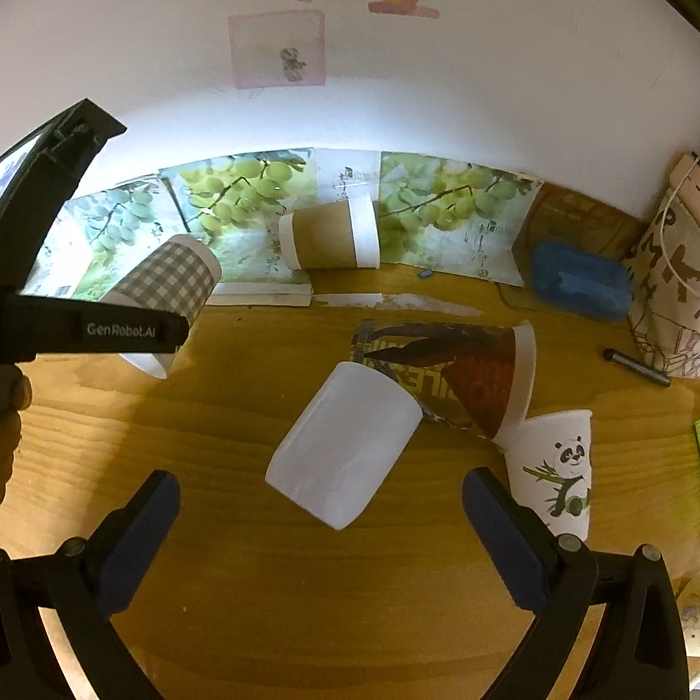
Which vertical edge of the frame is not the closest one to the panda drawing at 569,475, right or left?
left
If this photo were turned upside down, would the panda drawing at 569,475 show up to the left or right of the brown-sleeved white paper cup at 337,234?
left
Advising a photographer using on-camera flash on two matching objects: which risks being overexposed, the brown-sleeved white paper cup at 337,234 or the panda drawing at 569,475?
the panda drawing
